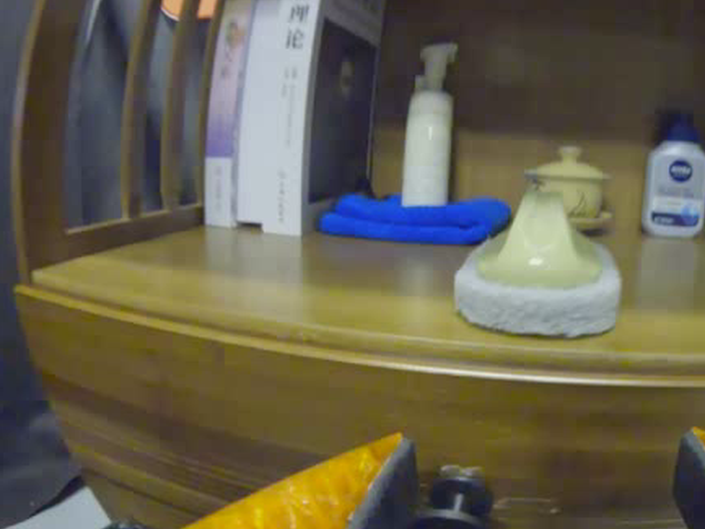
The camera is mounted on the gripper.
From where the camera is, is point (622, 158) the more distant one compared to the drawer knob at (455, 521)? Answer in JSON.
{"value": true}
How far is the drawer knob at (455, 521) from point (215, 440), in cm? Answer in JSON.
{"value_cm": 12.7}
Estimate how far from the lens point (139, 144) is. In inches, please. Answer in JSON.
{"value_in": 14.4}
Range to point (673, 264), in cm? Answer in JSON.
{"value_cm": 31.8}
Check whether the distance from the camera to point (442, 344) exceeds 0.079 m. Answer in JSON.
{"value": true}
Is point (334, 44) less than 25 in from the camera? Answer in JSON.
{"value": true}
